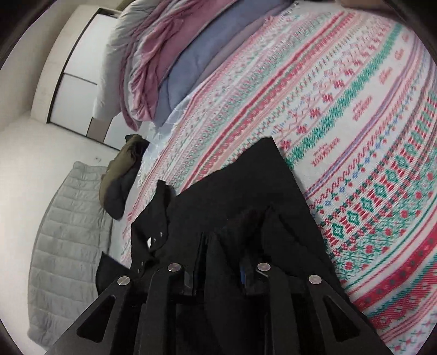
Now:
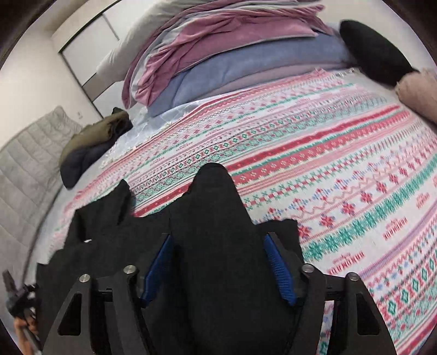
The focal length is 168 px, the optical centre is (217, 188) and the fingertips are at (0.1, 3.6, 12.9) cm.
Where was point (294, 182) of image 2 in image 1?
[271, 115]
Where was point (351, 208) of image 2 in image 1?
[316, 111]
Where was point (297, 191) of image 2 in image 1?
[275, 120]
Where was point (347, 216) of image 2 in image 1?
[315, 118]
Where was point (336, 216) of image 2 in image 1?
[307, 122]
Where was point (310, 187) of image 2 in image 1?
[283, 113]
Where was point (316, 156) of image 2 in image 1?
[282, 89]
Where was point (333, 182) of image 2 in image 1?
[299, 100]
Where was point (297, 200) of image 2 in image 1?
[276, 126]
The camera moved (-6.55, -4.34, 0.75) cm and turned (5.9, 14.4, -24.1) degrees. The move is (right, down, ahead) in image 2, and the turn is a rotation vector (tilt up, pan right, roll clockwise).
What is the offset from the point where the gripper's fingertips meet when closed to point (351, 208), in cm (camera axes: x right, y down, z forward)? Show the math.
Same point in image 1: (316, 111)
Lens distortion: too large to triangulate
Depth ~ 13.8 cm
Right of the camera ~ 14.4 cm
Down from the camera ~ 2.2 cm
Offset = (right, down, depth) - fingertips = (14.4, 2.2, 13.8) - (0.1, 3.6, 12.9) = (14.3, -1.4, 0.9) cm
Would the fingertips close on that exact spot? no
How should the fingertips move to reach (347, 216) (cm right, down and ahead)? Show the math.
Same point in image 1: (315, 118)
Lens distortion: too large to triangulate
Depth ~ 13.6 cm
Right of the camera ~ 13.6 cm
Down from the camera ~ 2.9 cm
Offset = (right, down, depth) - fingertips = (13.6, 2.9, 13.6) - (0.1, 3.6, 12.9) = (13.5, -0.7, 0.7) cm
Would the fingertips close on that exact spot? no
